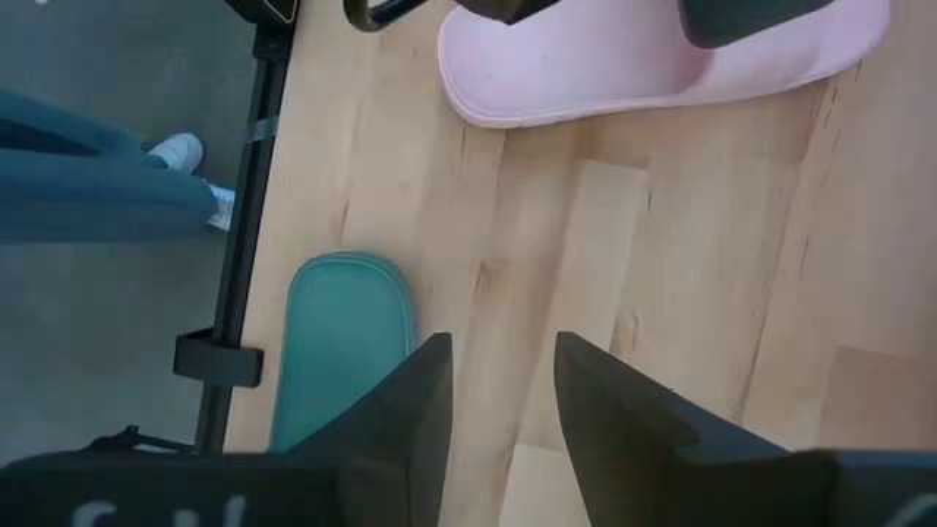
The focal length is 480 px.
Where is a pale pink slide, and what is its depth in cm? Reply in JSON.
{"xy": [596, 57], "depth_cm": 30.0}
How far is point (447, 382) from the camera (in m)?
0.088
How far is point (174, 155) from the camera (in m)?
1.097
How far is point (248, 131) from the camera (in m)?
0.316
